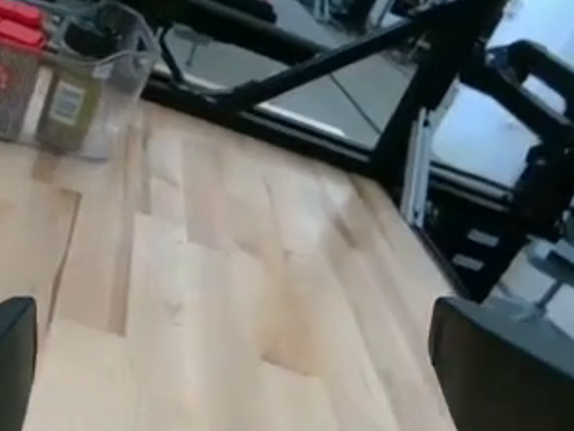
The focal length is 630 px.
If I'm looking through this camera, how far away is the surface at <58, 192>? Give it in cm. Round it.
46
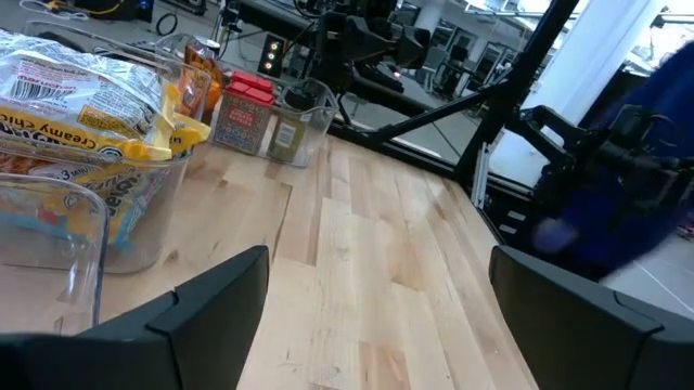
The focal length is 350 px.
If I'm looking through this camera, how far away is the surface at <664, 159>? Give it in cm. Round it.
65
